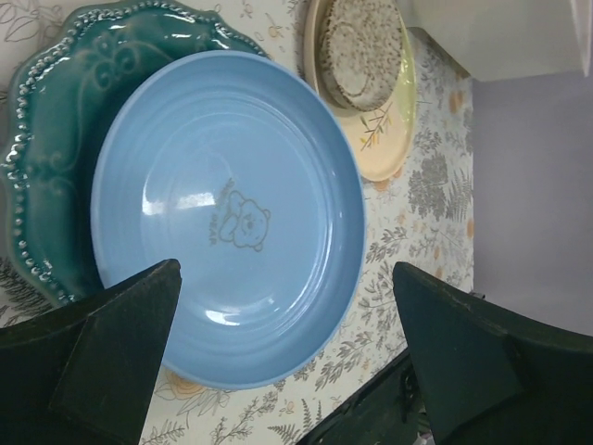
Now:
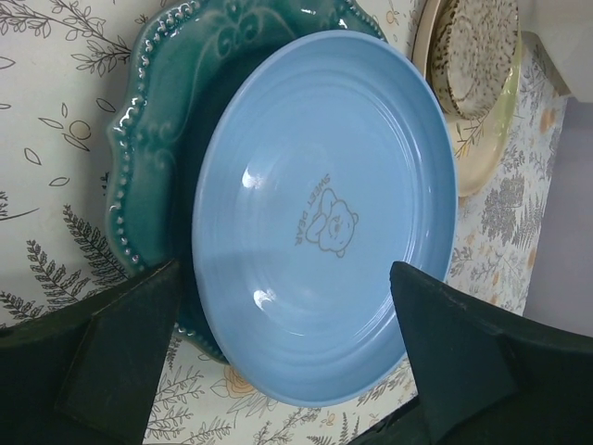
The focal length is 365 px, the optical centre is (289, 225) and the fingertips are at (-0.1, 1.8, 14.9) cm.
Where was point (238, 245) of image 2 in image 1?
[150, 253]
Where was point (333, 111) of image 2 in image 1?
[226, 122]
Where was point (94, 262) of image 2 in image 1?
[11, 290]
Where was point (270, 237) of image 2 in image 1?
[183, 242]
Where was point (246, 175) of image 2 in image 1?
[146, 190]
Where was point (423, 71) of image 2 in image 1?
[313, 75]
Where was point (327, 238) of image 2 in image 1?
[242, 236]
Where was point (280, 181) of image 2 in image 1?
[183, 190]
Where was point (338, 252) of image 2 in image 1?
[256, 247]
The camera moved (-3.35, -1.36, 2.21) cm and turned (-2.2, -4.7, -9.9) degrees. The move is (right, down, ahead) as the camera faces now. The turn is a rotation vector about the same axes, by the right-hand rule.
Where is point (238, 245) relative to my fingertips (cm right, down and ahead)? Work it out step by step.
Match in image 1: (150, 253)
Lens distortion: small
Corrected for the turn = (150, 253) rotated by (2.2, 4.7, 9.9) degrees = (182, 217)
Disparity in x = 182 − 238 = -56 px
Pixels from centre = 182 − 289 = -107 px
Depth = (focal length × move right − pixels from centre × move ahead) ÷ disparity = (365 × (-3.35) − (-107) × 2.21) ÷ (-56) = (-1222.75 − (-236.47)) ÷ (-56) = -986.28 ÷ (-56) = 17.6 cm
Right of the camera = (x − centre x) × depth ÷ focal length = (238 − 289) × 17.6 ÷ 365 = -2.5 cm
Down from the camera = (y − centre y) × depth ÷ focal length = (245 − 225) × 17.6 ÷ 365 = 1.0 cm
From the fingertips = (right, down, depth) − fingertips = (-2.5, 1.0, 17.6) − (-0.1, 1.8, 14.9) = (-2.4, -0.8, 2.7) cm
Would closing now pinch that exact spot? no
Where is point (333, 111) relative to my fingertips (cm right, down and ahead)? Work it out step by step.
Match in image 1: (226, 122)
Lens distortion: small
Corrected for the turn = (226, 122) rotated by (2.2, 4.7, 9.9) degrees = (276, 101)
Disparity in x = 276 − 333 = -57 px
Pixels from centre = 276 − 289 = -13 px
Depth = (focal length × move right − pixels from centre × move ahead) ÷ disparity = (365 × (-3.35) − (-13) × 2.21) ÷ (-57) = (-1222.75 − (-28.73)) ÷ (-57) = -1194.02 ÷ (-57) = 20.9 cm
Right of the camera = (x − centre x) × depth ÷ focal length = (333 − 289) × 20.9 ÷ 365 = 2.5 cm
Down from the camera = (y − centre y) × depth ÷ focal length = (111 − 225) × 20.9 ÷ 365 = -6.5 cm
From the fingertips = (right, down, depth) − fingertips = (2.5, -6.5, 20.9) − (-0.1, 1.8, 14.9) = (2.6, -8.3, 6.0) cm
Would closing now pinch that exact spot? no
